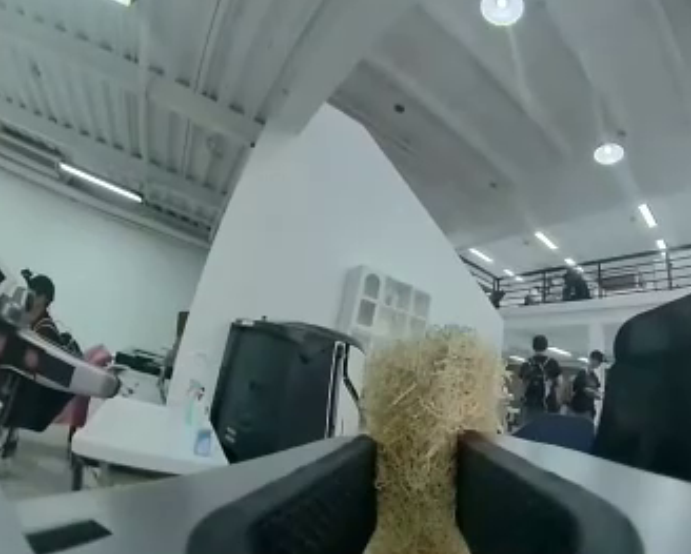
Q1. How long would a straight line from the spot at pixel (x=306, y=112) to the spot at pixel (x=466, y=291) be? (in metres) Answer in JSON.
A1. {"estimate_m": 3.25}

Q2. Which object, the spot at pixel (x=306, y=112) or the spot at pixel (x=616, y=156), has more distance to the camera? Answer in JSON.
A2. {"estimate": "spot at pixel (x=616, y=156)"}

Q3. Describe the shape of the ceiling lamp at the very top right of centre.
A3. Round

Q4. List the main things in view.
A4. A straw-like fibrous bundle between black gripper jaws, a black cabinet or fridge, a white shelf unit, a white table with bottles, a black chair back, part of a robot arm, ceiling lights, a railing and several people.

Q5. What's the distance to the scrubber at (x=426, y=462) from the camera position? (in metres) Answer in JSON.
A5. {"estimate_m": 0.09}

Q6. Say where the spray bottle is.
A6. On the white table

